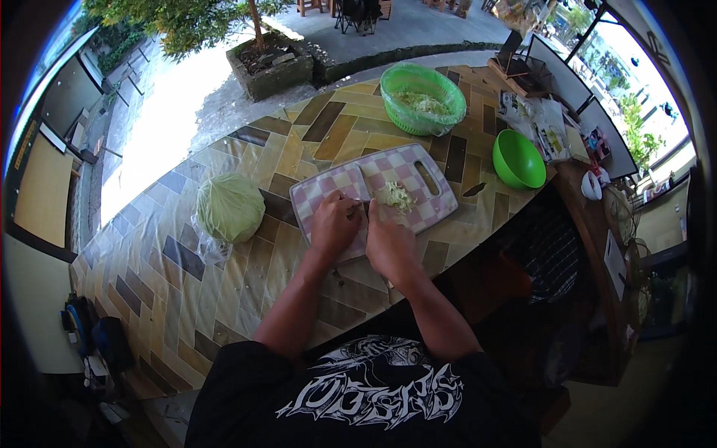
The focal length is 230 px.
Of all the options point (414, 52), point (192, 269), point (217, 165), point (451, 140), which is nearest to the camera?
point (192, 269)

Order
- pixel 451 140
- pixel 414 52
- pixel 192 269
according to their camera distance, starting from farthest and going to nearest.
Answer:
pixel 414 52 → pixel 451 140 → pixel 192 269

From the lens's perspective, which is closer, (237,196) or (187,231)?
(237,196)

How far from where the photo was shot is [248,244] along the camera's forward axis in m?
0.464

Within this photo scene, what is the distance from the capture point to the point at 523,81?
76.3 cm

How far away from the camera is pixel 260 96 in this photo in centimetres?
188.2

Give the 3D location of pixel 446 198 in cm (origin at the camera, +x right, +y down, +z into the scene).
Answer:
(21.7, -4.5, 51.9)

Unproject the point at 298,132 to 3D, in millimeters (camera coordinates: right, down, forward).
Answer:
(-154, -226, 570)

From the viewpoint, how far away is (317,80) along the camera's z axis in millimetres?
2186

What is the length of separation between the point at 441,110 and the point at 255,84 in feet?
6.308

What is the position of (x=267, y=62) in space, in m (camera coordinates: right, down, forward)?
(-0.870, -1.535, 1.759)

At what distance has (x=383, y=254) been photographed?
0.371 meters

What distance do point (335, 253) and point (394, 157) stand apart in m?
0.281

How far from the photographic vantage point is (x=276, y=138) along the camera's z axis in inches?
22.20

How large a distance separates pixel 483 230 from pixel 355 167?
13.98 inches

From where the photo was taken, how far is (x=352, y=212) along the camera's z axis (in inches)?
18.52

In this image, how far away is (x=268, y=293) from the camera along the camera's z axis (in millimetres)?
434

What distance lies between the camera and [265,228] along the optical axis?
483mm

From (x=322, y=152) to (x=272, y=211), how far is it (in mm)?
191

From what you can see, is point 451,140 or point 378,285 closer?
point 378,285

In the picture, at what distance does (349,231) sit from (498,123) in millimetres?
672

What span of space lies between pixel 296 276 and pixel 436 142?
497 mm

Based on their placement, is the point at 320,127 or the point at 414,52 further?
the point at 414,52
